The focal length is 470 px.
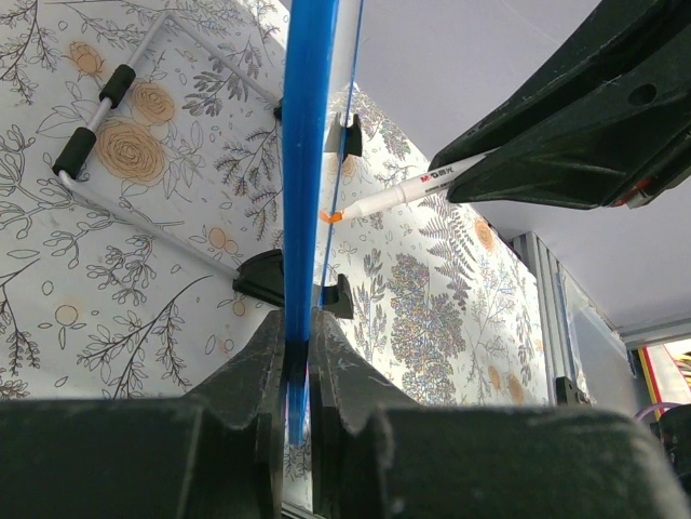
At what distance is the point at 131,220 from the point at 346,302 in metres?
0.14

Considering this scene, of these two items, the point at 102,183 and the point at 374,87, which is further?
the point at 374,87

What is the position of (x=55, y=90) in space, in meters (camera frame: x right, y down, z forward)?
(-0.143, -0.084, 0.218)

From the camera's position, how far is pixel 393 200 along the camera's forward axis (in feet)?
0.69

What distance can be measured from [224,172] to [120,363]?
13.4cm

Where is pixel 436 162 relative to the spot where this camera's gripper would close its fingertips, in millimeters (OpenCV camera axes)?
(55, -65, 70)

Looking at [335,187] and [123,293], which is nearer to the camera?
[123,293]

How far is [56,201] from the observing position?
0.658 ft

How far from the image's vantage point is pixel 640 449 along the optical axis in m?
0.04

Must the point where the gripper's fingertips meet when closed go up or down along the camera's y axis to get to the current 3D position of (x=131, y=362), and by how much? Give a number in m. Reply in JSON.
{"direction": "down", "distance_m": 0.026}

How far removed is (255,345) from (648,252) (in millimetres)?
728

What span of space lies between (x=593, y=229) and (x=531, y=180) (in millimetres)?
518

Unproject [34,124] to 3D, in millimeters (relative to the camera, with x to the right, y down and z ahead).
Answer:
(-145, -63, 204)

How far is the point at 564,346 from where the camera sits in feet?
1.95

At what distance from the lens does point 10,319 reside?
17.1 centimetres

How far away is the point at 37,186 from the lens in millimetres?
196

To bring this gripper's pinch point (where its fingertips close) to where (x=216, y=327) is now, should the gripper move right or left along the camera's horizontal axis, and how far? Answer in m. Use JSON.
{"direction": "left", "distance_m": 0.054}

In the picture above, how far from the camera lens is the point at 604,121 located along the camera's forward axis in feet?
0.61

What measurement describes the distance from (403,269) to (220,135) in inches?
7.30

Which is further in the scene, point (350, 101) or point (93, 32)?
point (350, 101)

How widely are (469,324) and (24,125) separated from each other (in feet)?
1.24

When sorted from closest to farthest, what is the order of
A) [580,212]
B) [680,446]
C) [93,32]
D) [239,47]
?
[93,32] < [239,47] < [680,446] < [580,212]

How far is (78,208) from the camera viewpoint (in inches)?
8.14

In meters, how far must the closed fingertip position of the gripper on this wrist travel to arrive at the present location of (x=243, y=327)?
0.11

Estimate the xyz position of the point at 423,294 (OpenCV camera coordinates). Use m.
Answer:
(0.066, 0.030, 0.402)

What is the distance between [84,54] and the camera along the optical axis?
0.779 ft

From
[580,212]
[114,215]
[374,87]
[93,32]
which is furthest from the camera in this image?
[580,212]
